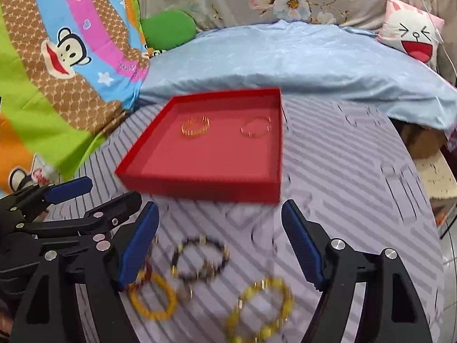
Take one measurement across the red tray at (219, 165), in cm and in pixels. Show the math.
Real size ≈ 25.1 cm
Edge pixels: (135, 142), (282, 146)
Size in the image = √((282 − 135)² + (146 − 142)²) = 147 px
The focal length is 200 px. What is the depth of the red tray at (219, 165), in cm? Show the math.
Distance = focal length × real size / size in the image = 200 × 25.1 / 147 = 34.1 cm
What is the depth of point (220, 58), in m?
0.653
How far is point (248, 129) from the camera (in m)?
0.369
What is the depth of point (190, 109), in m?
0.453
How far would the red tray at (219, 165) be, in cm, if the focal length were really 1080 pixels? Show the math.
Distance = focal length × real size / size in the image = 1080 × 25.1 / 147 = 184.4 cm
